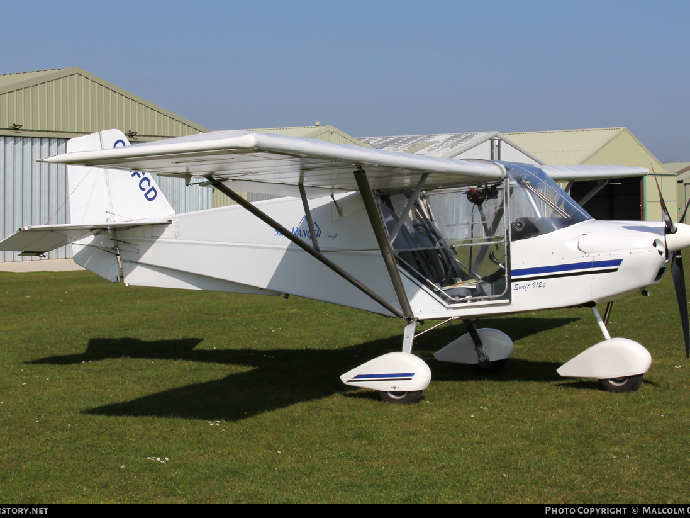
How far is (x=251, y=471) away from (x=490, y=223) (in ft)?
12.1

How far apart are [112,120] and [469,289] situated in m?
20.7

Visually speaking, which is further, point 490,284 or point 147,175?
point 147,175

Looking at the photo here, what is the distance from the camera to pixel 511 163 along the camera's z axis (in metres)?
7.47

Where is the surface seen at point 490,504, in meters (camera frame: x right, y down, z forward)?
(0.92, 1.56, 4.33)

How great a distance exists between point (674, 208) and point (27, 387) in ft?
131

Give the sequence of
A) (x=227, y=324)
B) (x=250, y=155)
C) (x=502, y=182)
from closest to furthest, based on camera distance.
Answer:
(x=250, y=155) → (x=502, y=182) → (x=227, y=324)

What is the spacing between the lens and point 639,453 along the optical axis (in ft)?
17.0

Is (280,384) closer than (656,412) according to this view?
No

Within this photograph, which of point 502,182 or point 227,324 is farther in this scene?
point 227,324

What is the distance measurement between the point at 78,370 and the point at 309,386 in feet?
9.81

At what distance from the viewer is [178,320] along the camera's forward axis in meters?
12.2

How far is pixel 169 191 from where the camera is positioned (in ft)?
88.2

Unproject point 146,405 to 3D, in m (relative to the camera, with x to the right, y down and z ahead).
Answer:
(-1.98, 1.47, 6.82)

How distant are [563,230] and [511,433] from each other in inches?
90.8

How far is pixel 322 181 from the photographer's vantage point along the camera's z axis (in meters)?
6.86

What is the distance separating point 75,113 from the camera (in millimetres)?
23883

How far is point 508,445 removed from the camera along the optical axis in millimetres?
5467

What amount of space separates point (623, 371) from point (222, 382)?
14.1 feet

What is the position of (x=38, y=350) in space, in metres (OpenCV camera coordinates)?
(-4.25, 1.27, 9.46)

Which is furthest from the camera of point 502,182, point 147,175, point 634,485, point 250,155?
point 147,175

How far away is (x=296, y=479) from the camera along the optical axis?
4.83m

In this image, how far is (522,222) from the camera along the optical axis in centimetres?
710
